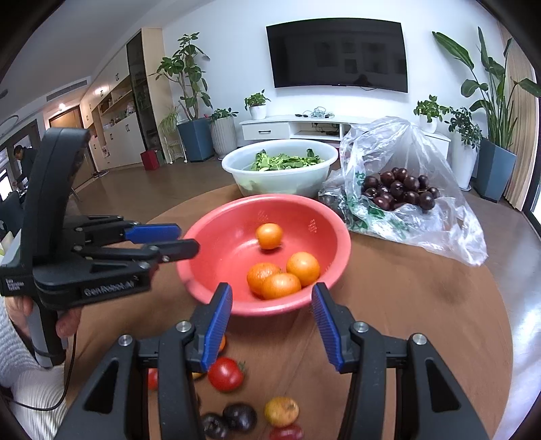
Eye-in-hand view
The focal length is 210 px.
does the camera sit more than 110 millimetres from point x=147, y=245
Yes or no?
Yes
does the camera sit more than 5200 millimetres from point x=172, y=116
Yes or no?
No
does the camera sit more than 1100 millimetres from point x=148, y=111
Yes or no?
Yes
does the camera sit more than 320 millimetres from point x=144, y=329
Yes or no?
No
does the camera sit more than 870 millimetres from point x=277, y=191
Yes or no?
No
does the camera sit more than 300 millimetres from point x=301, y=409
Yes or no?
No
